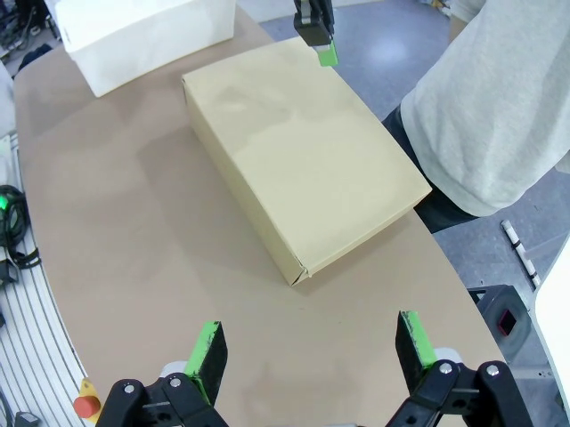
> In this picture, how far from the camera is pixel <405, 25>?
~226.4 cm
> Depth check: which is nearer the camera, pixel <97, 219> or pixel <422, 118>?
pixel <97, 219>
> What's farther from the viewpoint: pixel <163, 161> or pixel <337, 69>?
pixel <337, 69>
> Looking at this photo, what's the depth of pixel <524, 331>?
~94.6 cm
> Need depth of pixel <447, 103> from the camera.
~53.4 cm
